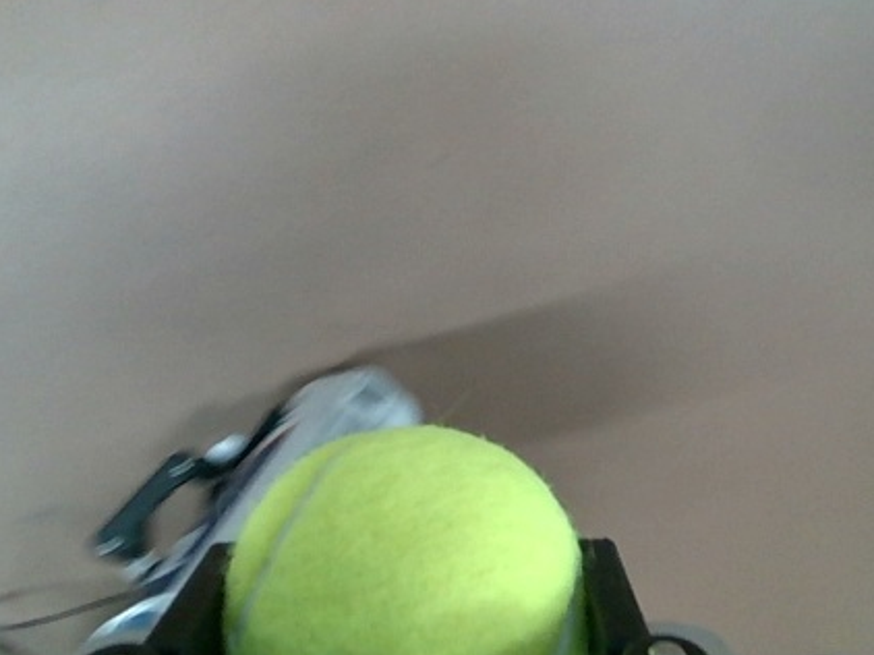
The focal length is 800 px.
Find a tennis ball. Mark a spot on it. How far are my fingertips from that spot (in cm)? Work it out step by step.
Where the fingertips would meet: pixel (412, 571), depth ~ 16.4 cm
Tennis ball: pixel (406, 637), depth ~ 11.9 cm
Forward = object depth - fingertip depth = 11.9 - 16.4 = -4.5 cm
Right of the fingertips ~ 0.2 cm
Down from the fingertips ~ -0.6 cm
Straight-line distance = sqrt(forward**2 + right**2 + down**2) = sqrt((-4.5)**2 + 0.2**2 + (-0.6)**2) = 4.5 cm
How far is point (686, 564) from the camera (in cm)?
48.2
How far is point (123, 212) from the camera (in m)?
0.429
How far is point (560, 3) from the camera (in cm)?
37.2
